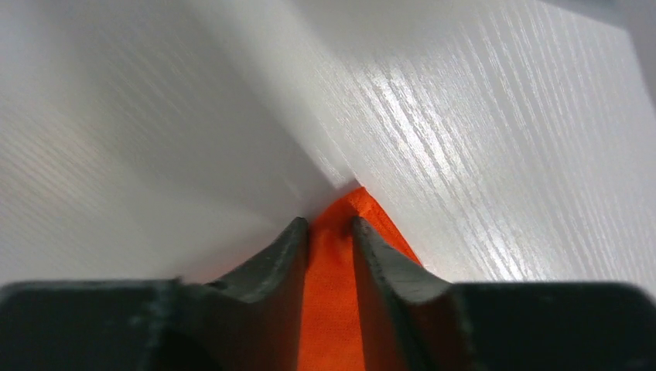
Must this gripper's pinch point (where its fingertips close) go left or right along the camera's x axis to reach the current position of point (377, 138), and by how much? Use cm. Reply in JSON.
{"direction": "right", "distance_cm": 2.0}

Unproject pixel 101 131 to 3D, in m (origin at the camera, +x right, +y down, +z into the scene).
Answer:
(-0.088, -0.021, 0.126)

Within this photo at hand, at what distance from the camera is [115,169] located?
13.2 cm

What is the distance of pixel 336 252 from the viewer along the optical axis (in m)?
0.148

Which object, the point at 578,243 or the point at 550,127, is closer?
the point at 550,127

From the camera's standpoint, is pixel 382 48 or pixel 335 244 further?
pixel 335 244

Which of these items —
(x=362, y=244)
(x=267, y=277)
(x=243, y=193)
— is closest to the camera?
(x=267, y=277)

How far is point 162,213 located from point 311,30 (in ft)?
0.317

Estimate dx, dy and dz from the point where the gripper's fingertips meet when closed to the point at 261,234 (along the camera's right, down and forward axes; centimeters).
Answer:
(-3.1, 0.4, 0.1)

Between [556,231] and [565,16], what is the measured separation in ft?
0.337

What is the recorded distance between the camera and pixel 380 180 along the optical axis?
0.148 meters

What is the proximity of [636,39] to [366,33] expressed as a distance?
4.56 inches

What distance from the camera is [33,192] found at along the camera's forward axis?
0.132 metres

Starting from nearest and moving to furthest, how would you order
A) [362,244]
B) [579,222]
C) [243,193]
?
1. [362,244]
2. [243,193]
3. [579,222]

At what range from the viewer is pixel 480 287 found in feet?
0.114

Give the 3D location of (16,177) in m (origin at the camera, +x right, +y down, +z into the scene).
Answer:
(-0.123, -0.004, 0.129)

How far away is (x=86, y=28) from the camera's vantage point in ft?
0.372

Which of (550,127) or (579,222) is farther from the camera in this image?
(579,222)

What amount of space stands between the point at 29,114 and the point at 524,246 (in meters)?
0.226

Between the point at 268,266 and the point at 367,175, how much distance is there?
0.230 ft

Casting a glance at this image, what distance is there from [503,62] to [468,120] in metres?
0.026

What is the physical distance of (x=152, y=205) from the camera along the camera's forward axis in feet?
0.458

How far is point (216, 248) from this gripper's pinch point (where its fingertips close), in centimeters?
5.2

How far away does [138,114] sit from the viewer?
126mm

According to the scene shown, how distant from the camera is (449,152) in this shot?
14.7 cm

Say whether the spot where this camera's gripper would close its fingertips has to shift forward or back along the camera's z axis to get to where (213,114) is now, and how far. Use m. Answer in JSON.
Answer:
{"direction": "back", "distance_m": 0.020}

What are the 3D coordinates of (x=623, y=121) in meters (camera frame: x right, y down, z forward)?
(0.135, -0.030, 0.153)
